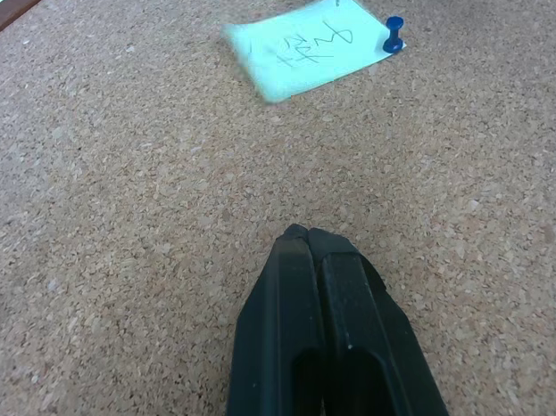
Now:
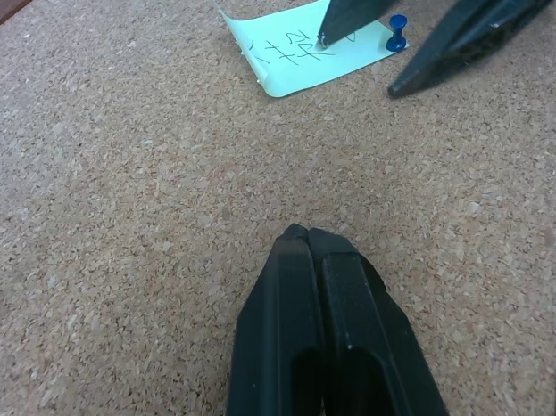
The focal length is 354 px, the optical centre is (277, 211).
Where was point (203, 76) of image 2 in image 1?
[202, 79]
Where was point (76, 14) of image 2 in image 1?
[75, 20]
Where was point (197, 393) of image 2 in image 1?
[199, 394]
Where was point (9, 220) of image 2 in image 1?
[9, 224]
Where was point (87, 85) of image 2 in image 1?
[86, 89]
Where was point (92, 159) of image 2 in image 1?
[91, 162]
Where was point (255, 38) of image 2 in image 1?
[253, 42]
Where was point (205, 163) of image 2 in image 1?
[205, 165]
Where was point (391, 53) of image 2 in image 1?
[388, 54]
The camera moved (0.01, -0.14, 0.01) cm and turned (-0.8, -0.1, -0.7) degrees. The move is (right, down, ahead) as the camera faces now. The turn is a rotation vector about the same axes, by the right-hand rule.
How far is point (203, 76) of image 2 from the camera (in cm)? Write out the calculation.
Same point in image 1: (202, 79)
Lens distortion: small
Corrected for the turn = (202, 79) rotated by (0.8, 0.1, 0.7) degrees = (204, 72)
Parallax in y = 72 − 76 = -4 px, too small to triangulate
Depth ≈ 14.4 cm
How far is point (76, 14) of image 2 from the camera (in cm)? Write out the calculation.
Same point in image 1: (75, 20)
Lens distortion: small
Corrected for the turn = (75, 20) rotated by (0.8, 0.1, 0.7) degrees = (77, 11)
Parallax in y = 11 − 14 = -3 px, too small to triangulate
Depth ≈ 17.5 cm
